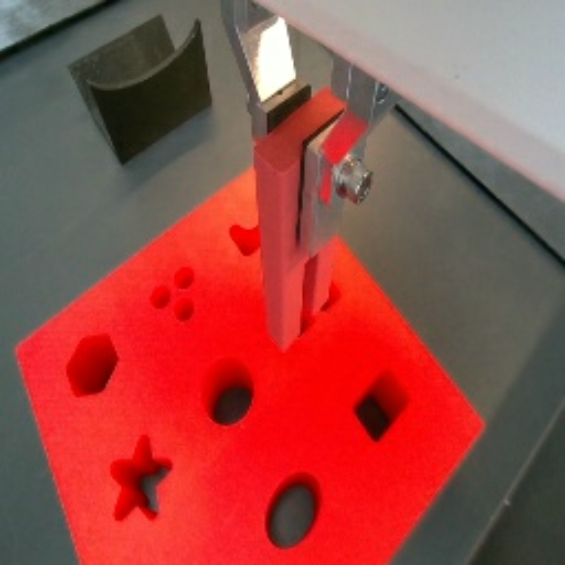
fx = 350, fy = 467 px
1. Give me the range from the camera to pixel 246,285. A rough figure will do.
About 26 centimeters.
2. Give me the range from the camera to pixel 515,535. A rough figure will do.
About 22 centimeters.
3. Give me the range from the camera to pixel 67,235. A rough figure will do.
About 34 centimeters.
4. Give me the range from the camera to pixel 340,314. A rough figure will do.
About 25 centimeters.
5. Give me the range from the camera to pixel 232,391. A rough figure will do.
About 27 centimeters.
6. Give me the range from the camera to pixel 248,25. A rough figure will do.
About 11 centimeters.
